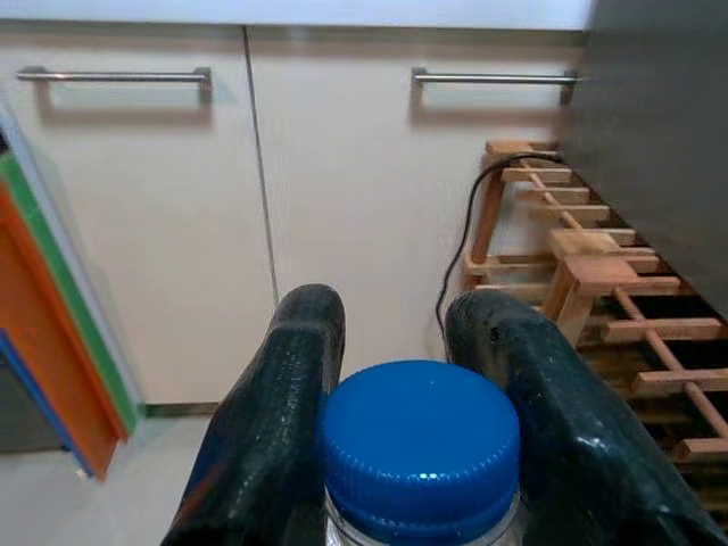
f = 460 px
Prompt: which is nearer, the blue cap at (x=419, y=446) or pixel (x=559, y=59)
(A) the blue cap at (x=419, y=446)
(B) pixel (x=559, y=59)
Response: A

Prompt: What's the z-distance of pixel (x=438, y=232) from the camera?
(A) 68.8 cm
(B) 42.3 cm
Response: A

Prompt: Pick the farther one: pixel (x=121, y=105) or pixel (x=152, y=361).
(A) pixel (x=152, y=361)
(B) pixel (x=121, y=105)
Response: A

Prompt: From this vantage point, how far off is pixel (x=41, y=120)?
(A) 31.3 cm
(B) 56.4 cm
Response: B

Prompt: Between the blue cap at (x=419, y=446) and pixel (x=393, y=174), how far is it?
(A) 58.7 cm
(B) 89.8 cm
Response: A

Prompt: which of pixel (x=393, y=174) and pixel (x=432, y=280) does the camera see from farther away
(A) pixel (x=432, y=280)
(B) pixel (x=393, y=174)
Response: A

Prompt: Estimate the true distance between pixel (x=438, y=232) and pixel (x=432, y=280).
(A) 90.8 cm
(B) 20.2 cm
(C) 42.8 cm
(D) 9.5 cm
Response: D

